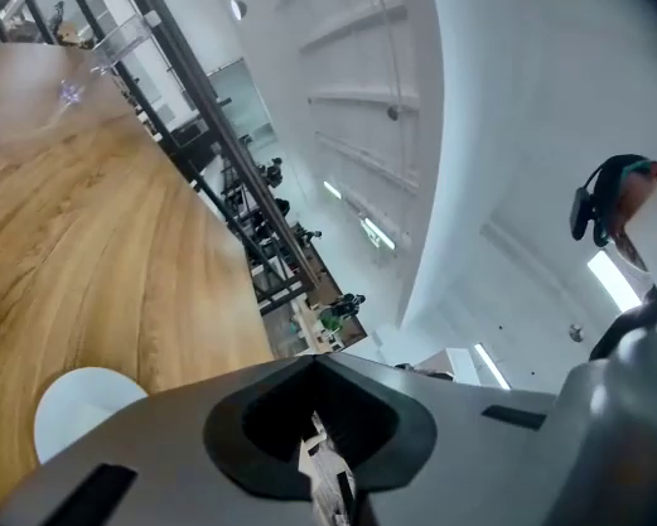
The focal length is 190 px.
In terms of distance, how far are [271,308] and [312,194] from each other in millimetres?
5045

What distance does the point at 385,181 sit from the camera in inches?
143.38

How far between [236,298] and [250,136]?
5929mm

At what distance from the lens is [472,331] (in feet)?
11.020

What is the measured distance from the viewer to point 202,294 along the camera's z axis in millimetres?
390

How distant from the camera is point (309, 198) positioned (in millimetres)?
5869

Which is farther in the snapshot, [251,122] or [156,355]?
[251,122]

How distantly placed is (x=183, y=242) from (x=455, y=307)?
4.532 m

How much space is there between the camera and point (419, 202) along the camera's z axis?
158.8 centimetres

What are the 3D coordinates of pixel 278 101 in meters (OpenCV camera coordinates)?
(-1.254, -4.246, 3.982)

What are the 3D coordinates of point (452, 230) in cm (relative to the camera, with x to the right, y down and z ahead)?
(137.0, -35.9, 191.1)

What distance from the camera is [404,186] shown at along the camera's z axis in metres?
3.224

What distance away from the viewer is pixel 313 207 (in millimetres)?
5845

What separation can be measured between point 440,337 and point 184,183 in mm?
4907

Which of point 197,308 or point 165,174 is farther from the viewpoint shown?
point 165,174

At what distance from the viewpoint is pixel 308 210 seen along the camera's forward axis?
5828 millimetres

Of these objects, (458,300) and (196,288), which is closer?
(196,288)
